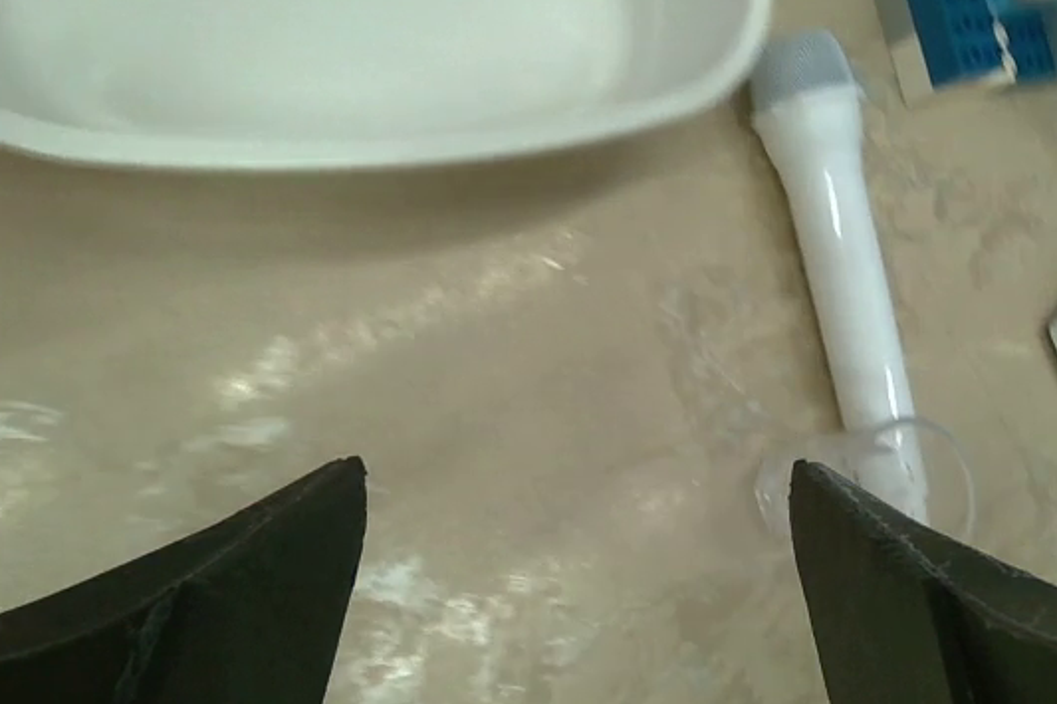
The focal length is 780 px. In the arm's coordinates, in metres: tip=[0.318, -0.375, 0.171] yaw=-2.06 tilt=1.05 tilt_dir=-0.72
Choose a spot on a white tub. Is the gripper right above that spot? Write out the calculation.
White tub: pixel (175, 16)
Spot straight below the gripper: (436, 475)
Gap right in the picture ≈ -0.101 m
Gap up in the picture ≈ 0.162 m
Picture right, in the arm's axes = (cos(yaw), sin(yaw)) = (cos(-2.06), sin(-2.06)) = (-0.470, -0.883)
Picture up, in the arm's axes = (-sin(yaw), cos(yaw)) = (0.883, -0.470)
Move = gap right × picture right + gap up × picture up = -0.101 × (-0.470, -0.883) + 0.162 × (0.883, -0.470) = (0.191, 0.013) m
Target = tip + move = (0.318, -0.375) + (0.191, 0.013) = (0.509, -0.362) m
Distance to move = √(0.191² + 0.013²) = 0.191 m
Lined up (within 0.02 m)? 0.191 ≥ 0.02, so no
